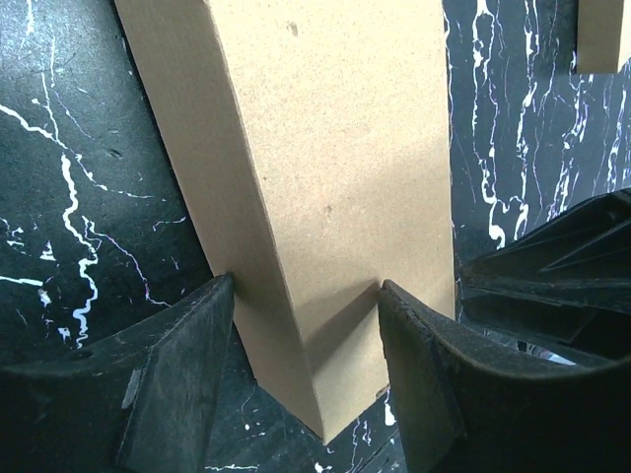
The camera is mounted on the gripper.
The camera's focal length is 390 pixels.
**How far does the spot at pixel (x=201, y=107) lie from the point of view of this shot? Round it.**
Looks like 11 centimetres.

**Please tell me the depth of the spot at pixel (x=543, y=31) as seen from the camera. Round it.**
Roughly 28 centimetres from the viewpoint.

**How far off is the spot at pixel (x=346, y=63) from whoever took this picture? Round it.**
Close to 11 centimetres.

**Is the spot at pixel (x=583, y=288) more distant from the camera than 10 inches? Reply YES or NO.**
NO

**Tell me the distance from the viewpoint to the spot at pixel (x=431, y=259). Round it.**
Its depth is about 17 centimetres.

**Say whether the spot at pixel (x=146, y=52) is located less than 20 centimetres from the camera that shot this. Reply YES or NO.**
YES

